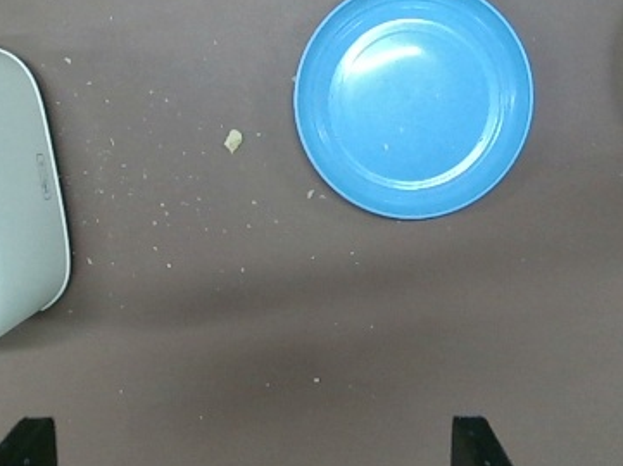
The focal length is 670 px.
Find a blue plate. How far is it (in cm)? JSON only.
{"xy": [415, 94], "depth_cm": 57.0}
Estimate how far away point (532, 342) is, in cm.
59.8
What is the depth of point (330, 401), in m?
0.60
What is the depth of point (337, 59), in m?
0.56
